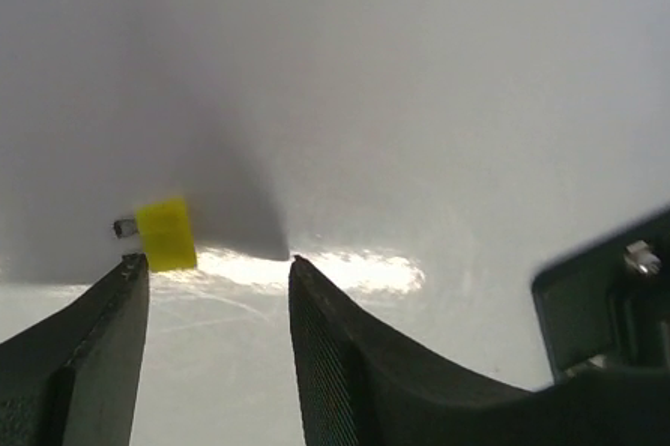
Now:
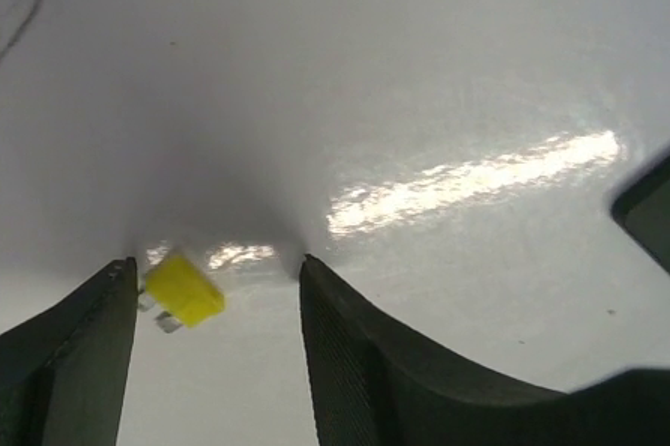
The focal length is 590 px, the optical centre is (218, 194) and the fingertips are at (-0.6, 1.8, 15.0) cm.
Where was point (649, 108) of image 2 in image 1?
[585, 206]
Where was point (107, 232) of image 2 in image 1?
[109, 169]
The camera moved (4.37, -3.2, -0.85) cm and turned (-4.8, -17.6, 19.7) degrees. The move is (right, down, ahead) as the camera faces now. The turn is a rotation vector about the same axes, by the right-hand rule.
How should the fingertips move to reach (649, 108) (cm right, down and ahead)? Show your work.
Same point in image 1: (585, 206)
Lens distortion: small
Without the rotation = (585, 206) rotated by (4.8, 17.6, -19.7) degrees = (877, -49)
Parallax in x = 877 - 649 = 228 px
Pixels from centre = 877 - 218 = 659 px
Depth = (focal length × move right - pixels from centre × move ahead) / parallax = (590 × 4.37 - 659 × (-0.85)) / 228 = (2578.3 - (-560.15)) / 228 = 3138.45 / 228 = 13.8 cm
Right of the camera = (x - centre x) × depth / focal length = (649 - 218) × 13.8 / 590 = 10.1 cm
Down from the camera = (y - centre y) × depth / focal length = (108 - 194) × 13.8 / 590 = -2.0 cm
Offset = (right, down, depth) - fingertips = (10.1, -2.0, 13.8) - (-0.6, 1.8, 15.0) = (10.7, -3.8, -1.2) cm
Would closing now pinch that exact spot? no
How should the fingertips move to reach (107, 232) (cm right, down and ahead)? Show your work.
Same point in image 1: (109, 169)
Lens distortion: small
Without the rotation = (109, 169) rotated by (4.8, 17.6, -19.7) degrees = (278, 127)
Parallax in x = 278 - 107 = 171 px
Pixels from centre = 278 - 218 = 60 px
Depth = (focal length × move right - pixels from centre × move ahead) / parallax = (590 × 4.37 - 60 × (-0.85)) / 171 = (2578.3 - (-51)) / 171 = 2629.3 / 171 = 15.4 cm
Right of the camera = (x - centre x) × depth / focal length = (107 - 218) × 15.4 / 590 = -2.9 cm
Down from the camera = (y - centre y) × depth / focal length = (232 - 194) × 15.4 / 590 = 1.0 cm
Offset = (right, down, depth) - fingertips = (-2.9, 1.0, 15.4) - (-0.6, 1.8, 15.0) = (-2.3, -0.8, 0.4) cm
Would closing now pinch that exact spot? maybe
